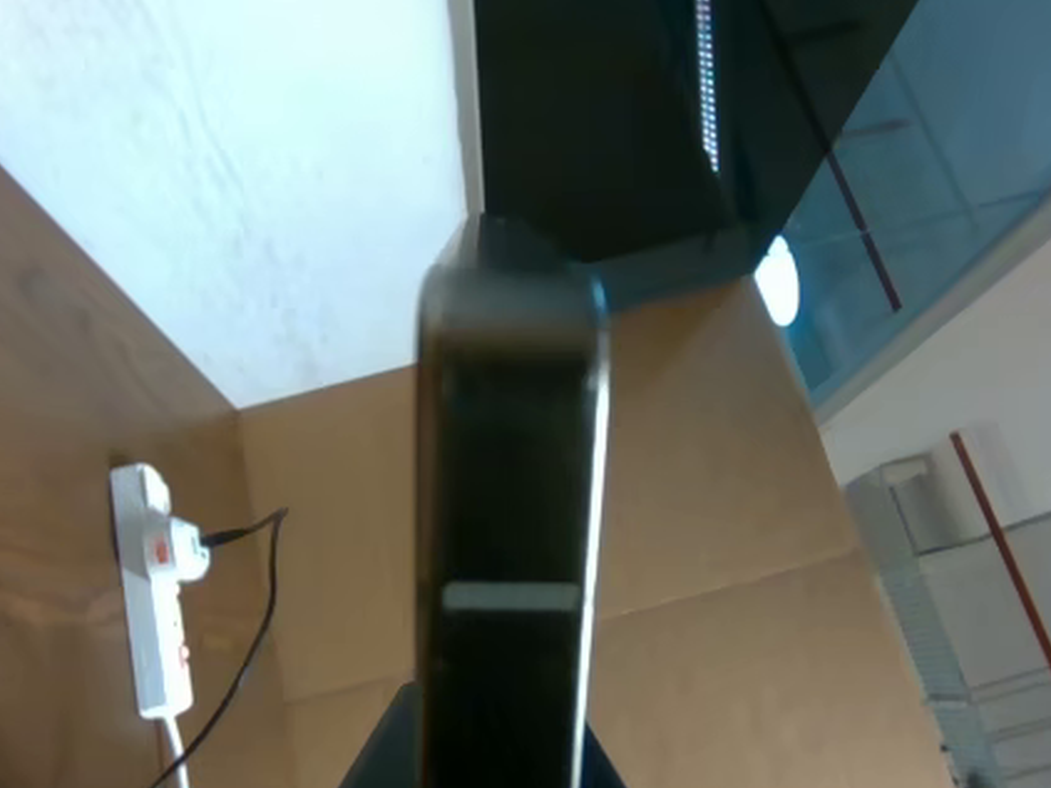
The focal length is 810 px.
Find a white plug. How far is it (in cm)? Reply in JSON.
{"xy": [165, 560], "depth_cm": 64.0}
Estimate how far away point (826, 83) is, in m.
0.826
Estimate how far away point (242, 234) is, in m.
0.771
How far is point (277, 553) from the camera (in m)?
1.108
